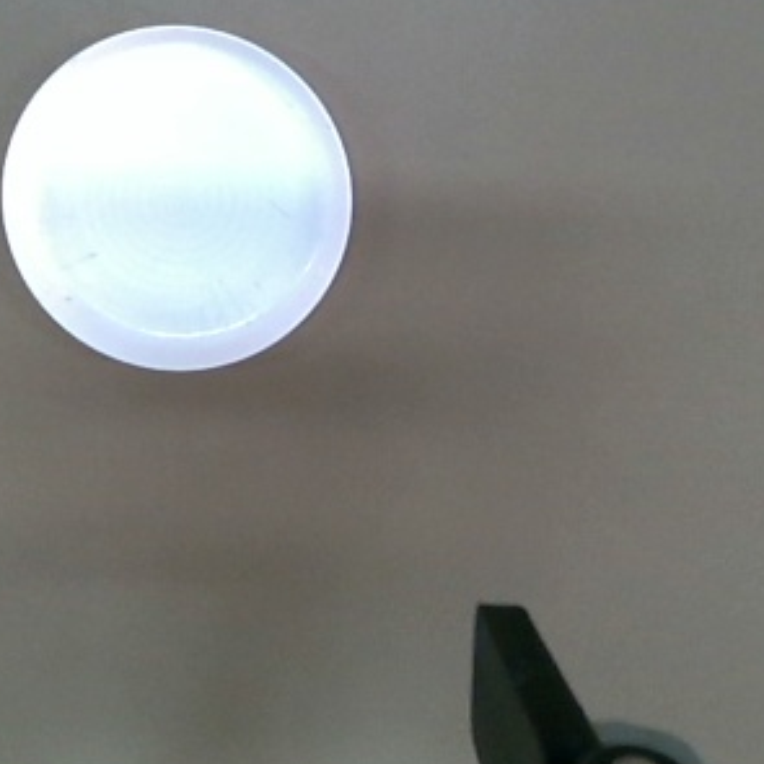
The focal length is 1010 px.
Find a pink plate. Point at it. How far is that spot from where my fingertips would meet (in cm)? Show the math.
Where the fingertips would meet: at (189, 628), depth: about 16.4 cm
Pink plate: at (174, 198), depth: about 54.5 cm
Ahead = object depth - fingertip depth = 54.5 - 16.4 = 38.1 cm
Right of the fingertips: about -3.3 cm
Down from the fingertips: about -9.5 cm
Distance = sqrt(ahead^2 + right^2 + down^2) = sqrt(38.1^2 + (-3.3)^2 + (-9.5)^2) = 39.4 cm
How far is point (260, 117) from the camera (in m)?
0.532
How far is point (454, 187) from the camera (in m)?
0.545
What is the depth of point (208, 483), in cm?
58.7
